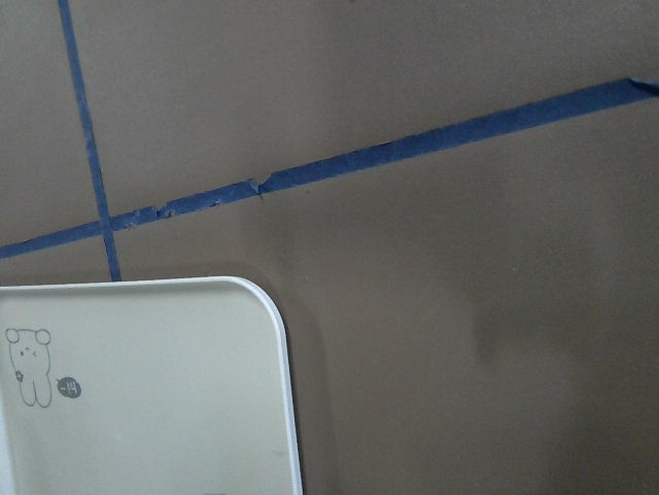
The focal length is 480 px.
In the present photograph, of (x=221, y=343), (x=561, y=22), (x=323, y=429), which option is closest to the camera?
(x=561, y=22)

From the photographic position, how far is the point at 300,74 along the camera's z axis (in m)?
0.24

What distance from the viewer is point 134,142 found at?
0.30 m

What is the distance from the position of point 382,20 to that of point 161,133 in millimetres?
150

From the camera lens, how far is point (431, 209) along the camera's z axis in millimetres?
220

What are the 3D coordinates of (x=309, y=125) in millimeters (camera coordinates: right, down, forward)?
(-11, -62, 245)

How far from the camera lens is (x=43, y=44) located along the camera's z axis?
1.094ft

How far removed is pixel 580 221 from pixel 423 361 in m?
0.09

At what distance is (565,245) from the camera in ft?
0.65

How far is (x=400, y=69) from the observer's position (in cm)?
22.1

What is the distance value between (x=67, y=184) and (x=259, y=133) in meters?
0.17

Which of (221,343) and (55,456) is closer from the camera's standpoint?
(221,343)

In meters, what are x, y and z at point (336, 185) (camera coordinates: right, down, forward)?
(0.003, -0.031, 0.241)

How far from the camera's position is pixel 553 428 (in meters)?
0.21

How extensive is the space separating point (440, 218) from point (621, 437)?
117 mm

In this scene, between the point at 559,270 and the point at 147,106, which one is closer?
the point at 559,270

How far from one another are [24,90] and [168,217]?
0.17m

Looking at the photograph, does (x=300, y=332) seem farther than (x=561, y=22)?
Yes

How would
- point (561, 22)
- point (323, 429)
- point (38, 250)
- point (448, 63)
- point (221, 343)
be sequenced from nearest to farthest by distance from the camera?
point (561, 22) → point (448, 63) → point (323, 429) → point (221, 343) → point (38, 250)

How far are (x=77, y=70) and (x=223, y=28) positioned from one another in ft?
0.41

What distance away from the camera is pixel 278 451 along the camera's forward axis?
0.27 metres

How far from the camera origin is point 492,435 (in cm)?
21.8

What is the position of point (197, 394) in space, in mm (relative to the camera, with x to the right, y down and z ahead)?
(-83, 92, 297)
